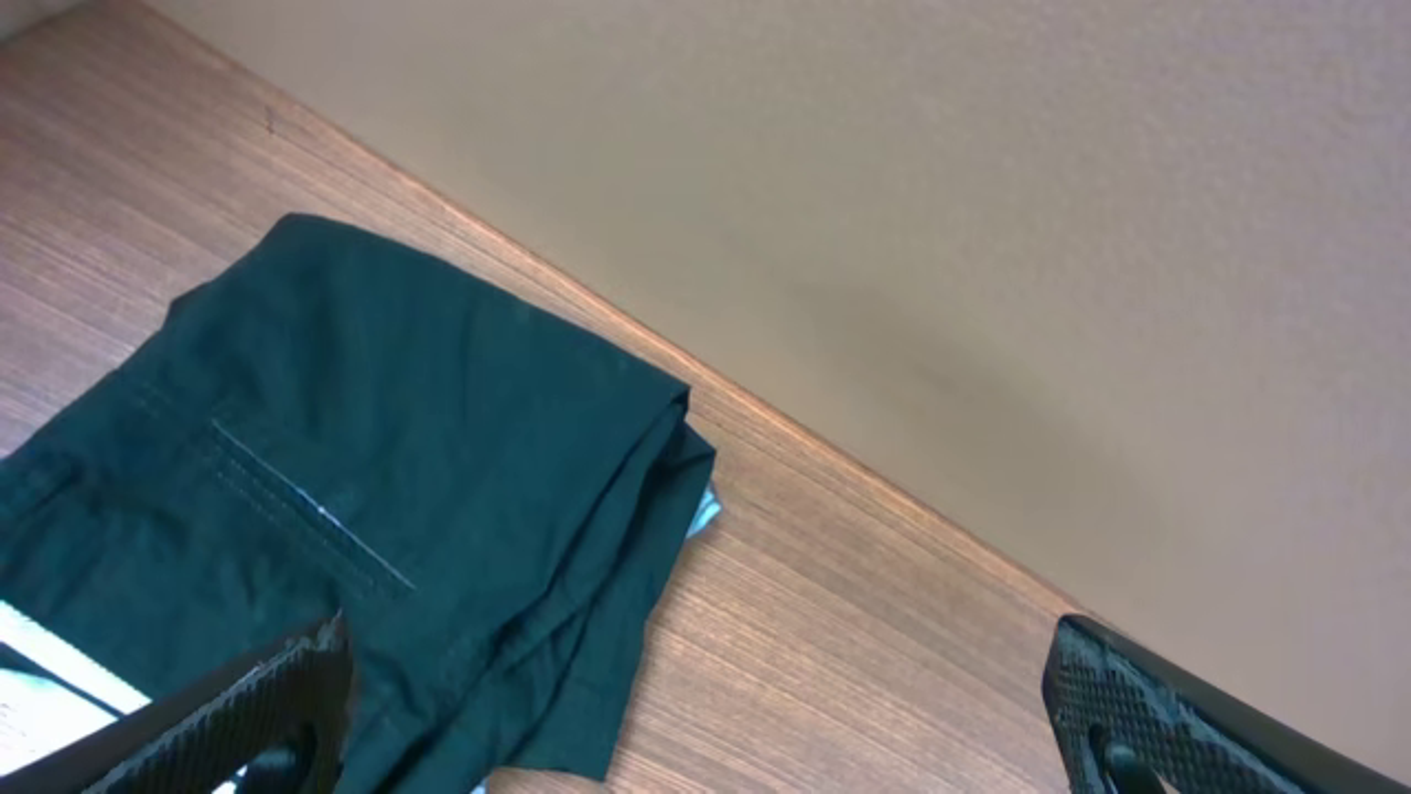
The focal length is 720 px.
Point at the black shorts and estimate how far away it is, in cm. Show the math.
Pixel: (397, 464)
Edges: (99, 380), (642, 651)
Span in pixels = √((642 − 99)² + (651 − 380)²) = 607 px
True span ≈ 28.4 cm
Depth = focal length × true span ÷ span in pixels = 720 × 28.4 ÷ 607 = 33.7 cm
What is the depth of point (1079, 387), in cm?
37.2
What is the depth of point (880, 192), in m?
0.335
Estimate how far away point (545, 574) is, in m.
0.340
